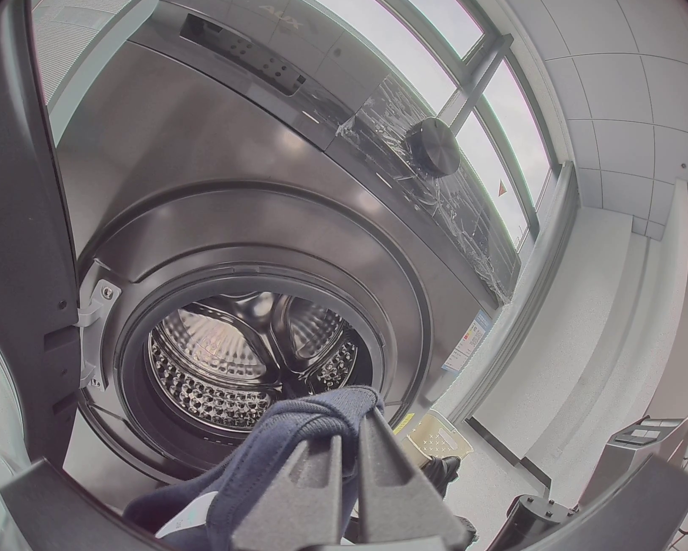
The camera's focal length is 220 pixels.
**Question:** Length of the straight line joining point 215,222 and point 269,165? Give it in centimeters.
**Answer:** About 6 cm

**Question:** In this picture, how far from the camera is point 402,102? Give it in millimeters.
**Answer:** About 174 mm

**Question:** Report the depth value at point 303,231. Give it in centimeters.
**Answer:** About 18 cm

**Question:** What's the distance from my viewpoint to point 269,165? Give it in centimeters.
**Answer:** About 15 cm

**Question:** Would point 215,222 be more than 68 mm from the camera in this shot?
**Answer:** Yep

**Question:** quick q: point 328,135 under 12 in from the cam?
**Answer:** Yep

